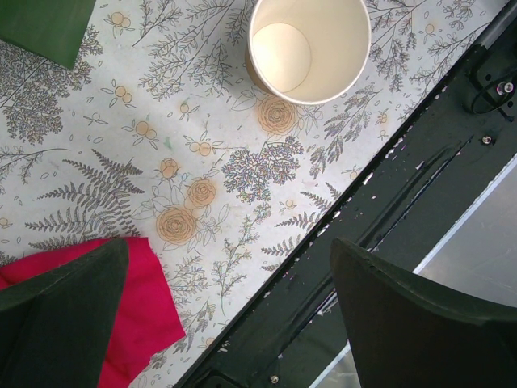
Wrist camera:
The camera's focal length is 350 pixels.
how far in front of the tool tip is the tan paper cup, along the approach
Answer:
around 0.226 m
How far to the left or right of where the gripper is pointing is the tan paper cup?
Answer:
right 0.066 m
